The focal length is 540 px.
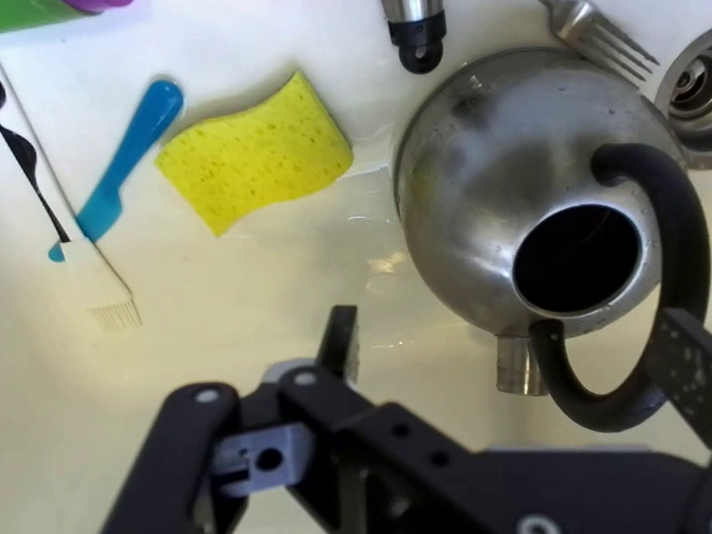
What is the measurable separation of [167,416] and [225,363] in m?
0.404

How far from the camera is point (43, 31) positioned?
351 millimetres

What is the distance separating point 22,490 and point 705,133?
1.917 feet

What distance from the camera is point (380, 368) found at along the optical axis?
0.499m

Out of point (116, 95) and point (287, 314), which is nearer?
point (116, 95)

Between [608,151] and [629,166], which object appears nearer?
[629,166]

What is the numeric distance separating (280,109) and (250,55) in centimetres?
3.8

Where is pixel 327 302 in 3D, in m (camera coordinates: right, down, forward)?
(-0.024, 0.030, 0.466)

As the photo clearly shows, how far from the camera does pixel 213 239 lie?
43.1 centimetres

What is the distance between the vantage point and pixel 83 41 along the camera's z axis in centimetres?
35.4

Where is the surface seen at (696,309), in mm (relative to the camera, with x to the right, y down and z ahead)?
(124, 16, 189)

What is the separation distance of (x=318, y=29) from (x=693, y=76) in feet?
0.921

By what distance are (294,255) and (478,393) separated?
0.223m

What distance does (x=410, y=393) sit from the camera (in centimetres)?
50.8

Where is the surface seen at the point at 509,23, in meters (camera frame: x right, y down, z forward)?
(0.100, -0.158, 0.347)

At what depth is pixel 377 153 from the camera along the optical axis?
396mm

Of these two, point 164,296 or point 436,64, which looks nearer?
point 436,64

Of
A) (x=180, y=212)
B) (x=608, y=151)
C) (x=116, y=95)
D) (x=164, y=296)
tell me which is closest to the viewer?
(x=608, y=151)

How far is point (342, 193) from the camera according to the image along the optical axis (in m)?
0.413

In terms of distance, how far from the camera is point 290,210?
42.0 cm

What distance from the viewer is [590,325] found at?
0.326 m

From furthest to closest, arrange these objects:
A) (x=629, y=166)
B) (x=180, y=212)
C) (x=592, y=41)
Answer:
(x=180, y=212) → (x=592, y=41) → (x=629, y=166)

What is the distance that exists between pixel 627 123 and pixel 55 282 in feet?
1.374
